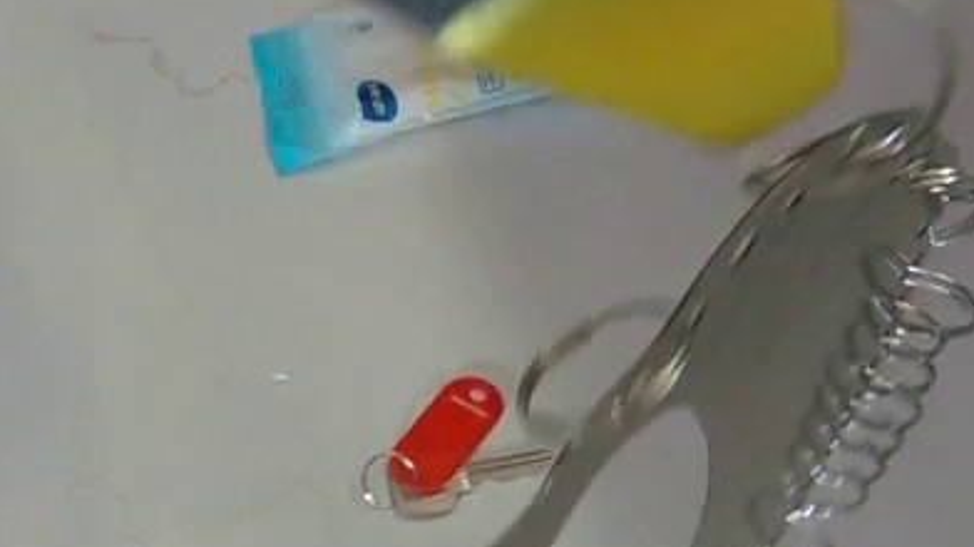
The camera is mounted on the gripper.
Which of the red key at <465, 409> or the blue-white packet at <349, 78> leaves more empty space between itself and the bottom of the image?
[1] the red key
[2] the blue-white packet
2
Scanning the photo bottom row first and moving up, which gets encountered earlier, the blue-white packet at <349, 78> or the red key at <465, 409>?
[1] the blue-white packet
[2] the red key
2
